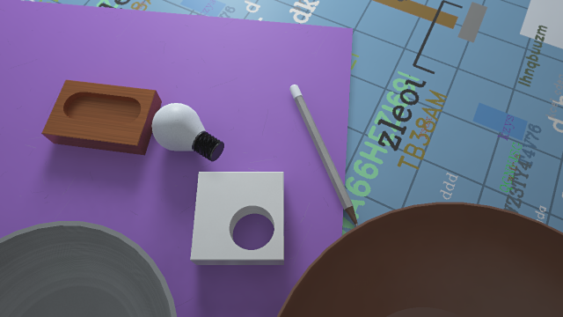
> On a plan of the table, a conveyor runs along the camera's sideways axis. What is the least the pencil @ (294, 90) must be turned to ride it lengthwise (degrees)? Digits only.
70
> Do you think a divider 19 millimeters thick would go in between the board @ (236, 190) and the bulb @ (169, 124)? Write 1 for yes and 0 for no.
0
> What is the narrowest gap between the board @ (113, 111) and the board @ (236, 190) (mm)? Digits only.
52
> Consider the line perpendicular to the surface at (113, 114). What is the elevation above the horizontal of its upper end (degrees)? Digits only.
90
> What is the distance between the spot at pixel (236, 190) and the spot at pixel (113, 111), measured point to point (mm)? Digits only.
122
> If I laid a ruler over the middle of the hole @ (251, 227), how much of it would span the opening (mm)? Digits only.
30
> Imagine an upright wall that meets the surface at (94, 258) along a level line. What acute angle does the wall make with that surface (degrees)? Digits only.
51
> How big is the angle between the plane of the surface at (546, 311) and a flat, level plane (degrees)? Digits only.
43
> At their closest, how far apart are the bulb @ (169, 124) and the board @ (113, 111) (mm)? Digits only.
8
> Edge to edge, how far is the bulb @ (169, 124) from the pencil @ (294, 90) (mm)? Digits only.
66
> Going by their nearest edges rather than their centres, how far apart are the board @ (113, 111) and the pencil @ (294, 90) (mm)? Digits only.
106
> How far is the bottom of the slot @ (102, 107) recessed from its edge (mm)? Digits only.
6
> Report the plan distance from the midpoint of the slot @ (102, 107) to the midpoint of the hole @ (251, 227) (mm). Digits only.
151
